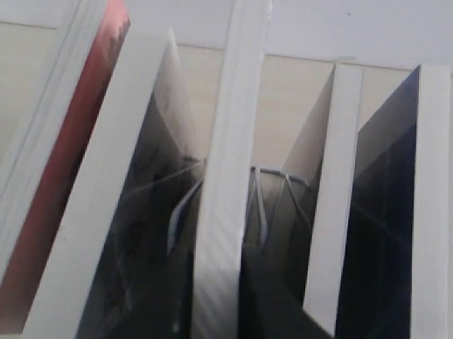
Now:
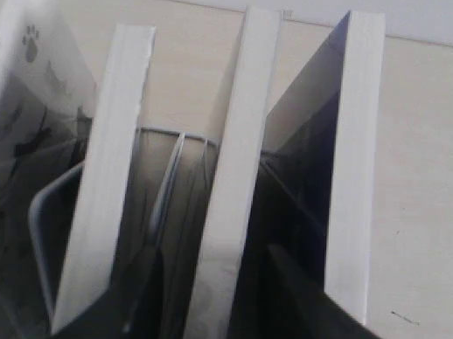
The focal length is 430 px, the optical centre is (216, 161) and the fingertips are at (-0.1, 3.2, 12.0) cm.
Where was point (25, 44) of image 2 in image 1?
[164, 100]
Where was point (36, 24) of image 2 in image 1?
[169, 83]
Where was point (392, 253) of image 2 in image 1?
out of view
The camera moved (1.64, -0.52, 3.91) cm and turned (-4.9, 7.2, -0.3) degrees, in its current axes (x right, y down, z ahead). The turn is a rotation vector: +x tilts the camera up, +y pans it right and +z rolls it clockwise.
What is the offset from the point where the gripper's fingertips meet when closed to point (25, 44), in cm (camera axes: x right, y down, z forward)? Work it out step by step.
Match in image 1: (164, 100)
Lens distortion: small
Corrected for the turn = (164, 100) rotated by (4.9, -7.2, 0.3) degrees = (107, 60)
Parallax in x = 107 − 25 = 82 px
Pixels from centre = 107 − 216 = -109 px
Depth = (focal length × move right − pixels from centre × move ahead) ÷ parallax = (430 × 1.64 − (-109) × 3.91) ÷ 82 = (705.2 − (-426.19)) ÷ 82 = 1131.39 ÷ 82 = 13.8 cm
Right of the camera = (x − centre x) × depth ÷ focal length = (25 − 216) × 13.8 ÷ 430 = -6.1 cm
Down from the camera = (y − centre y) × depth ÷ focal length = (44 − 161) × 13.8 ÷ 430 = -3.8 cm
From the fingertips = (right, down, depth) − fingertips = (-6.1, -3.8, 13.8) − (-0.1, 3.2, 12.0) = (-6.0, -7.0, 1.8) cm
If I closed now, would that point be between the fingertips? no
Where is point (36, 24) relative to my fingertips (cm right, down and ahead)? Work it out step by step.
Match in image 1: (169, 83)
Lens distortion: small
Corrected for the turn = (169, 83) rotated by (4.9, -7.2, 0.3) degrees = (112, 42)
Parallax in x = 112 − 36 = 76 px
Pixels from centre = 112 − 216 = -104 px
Depth = (focal length × move right − pixels from centre × move ahead) ÷ parallax = (430 × 1.64 − (-104) × 3.91) ÷ 76 = (705.2 − (-406.64)) ÷ 76 = 1111.84 ÷ 76 = 14.6 cm
Right of the camera = (x − centre x) × depth ÷ focal length = (36 − 216) × 14.6 ÷ 430 = -6.1 cm
Down from the camera = (y − centre y) × depth ÷ focal length = (24 − 161) × 14.6 ÷ 430 = -4.7 cm
From the fingertips = (right, down, depth) − fingertips = (-6.1, -4.7, 14.6) − (-0.1, 3.2, 12.0) = (-6.0, -7.9, 2.6) cm
If I closed now, would that point be between the fingertips? no
